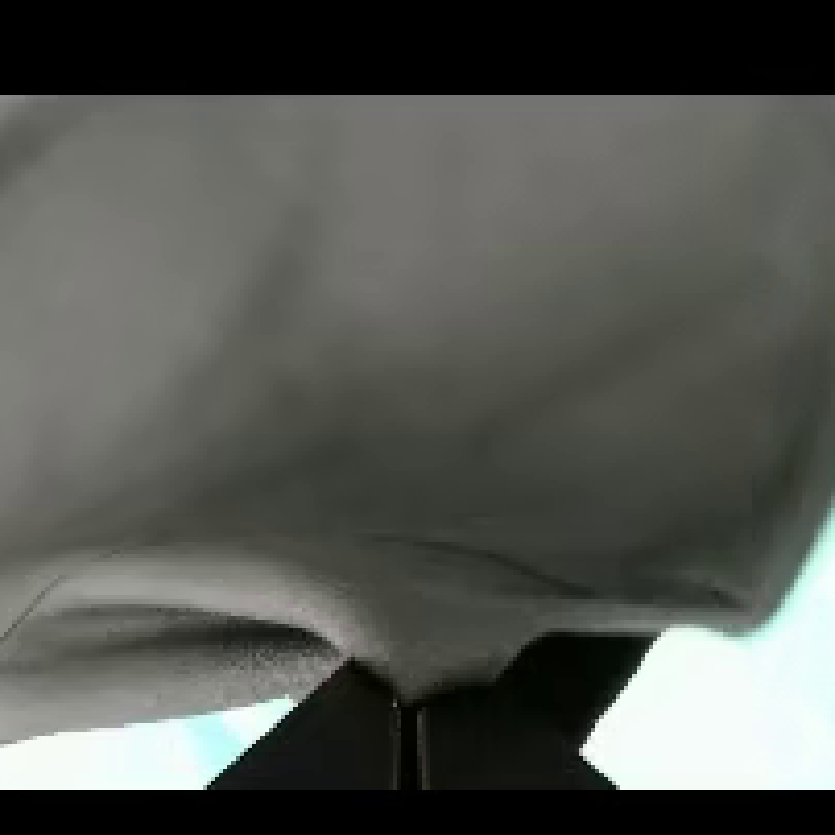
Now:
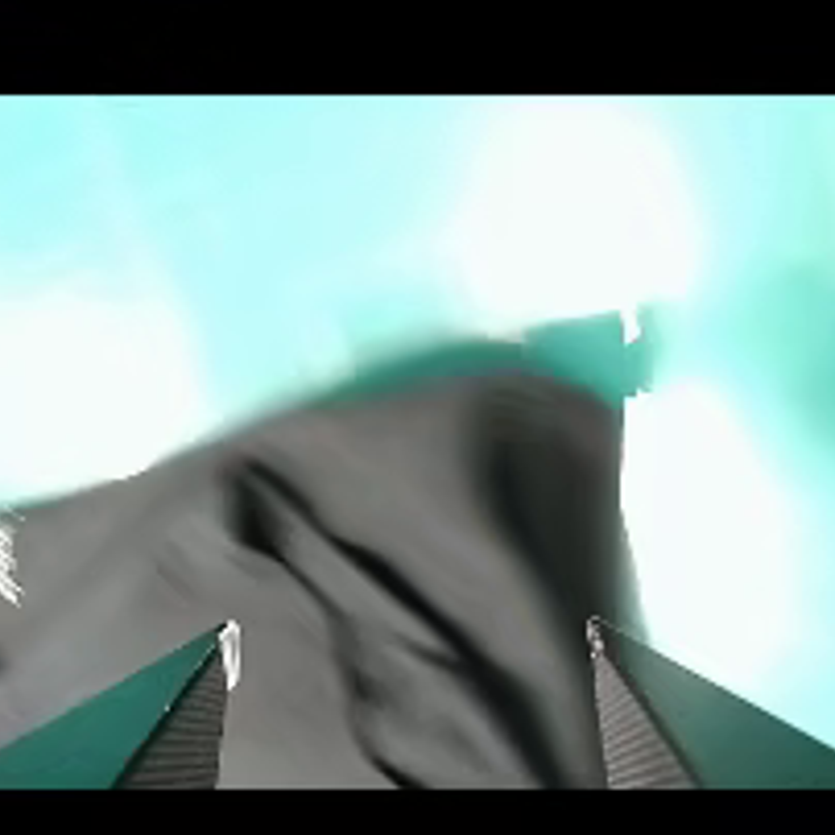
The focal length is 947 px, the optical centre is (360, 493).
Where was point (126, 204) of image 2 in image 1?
out of view
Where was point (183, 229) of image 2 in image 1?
out of view
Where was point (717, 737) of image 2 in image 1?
on the gripper
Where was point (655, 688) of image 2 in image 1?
on the gripper
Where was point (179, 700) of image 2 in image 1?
on the gripper
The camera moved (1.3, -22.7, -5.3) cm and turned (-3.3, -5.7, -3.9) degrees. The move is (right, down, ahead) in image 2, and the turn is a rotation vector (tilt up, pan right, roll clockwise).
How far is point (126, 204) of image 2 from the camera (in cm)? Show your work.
Match in image 1: out of view, so can't triangulate
Depth by eye ~ 27.5 cm
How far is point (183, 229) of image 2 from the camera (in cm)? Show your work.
Match in image 1: out of view, so can't triangulate
Depth by eye ~ 26.7 cm
